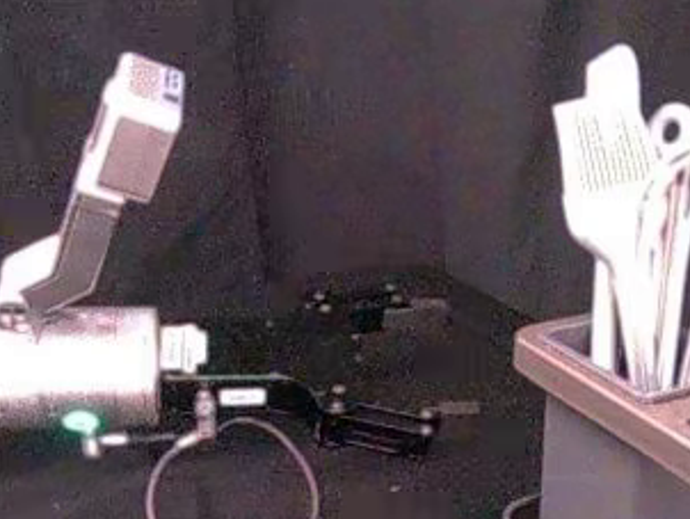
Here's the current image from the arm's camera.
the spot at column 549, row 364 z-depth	311 millimeters.
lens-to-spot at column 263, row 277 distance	879 millimeters.
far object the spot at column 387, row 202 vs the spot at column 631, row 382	The spot at column 387, row 202.
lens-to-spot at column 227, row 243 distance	852 millimeters.
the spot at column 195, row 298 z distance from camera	859 millimeters.
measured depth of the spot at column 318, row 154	861 millimeters.
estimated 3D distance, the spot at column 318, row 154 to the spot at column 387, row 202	88 millimeters.
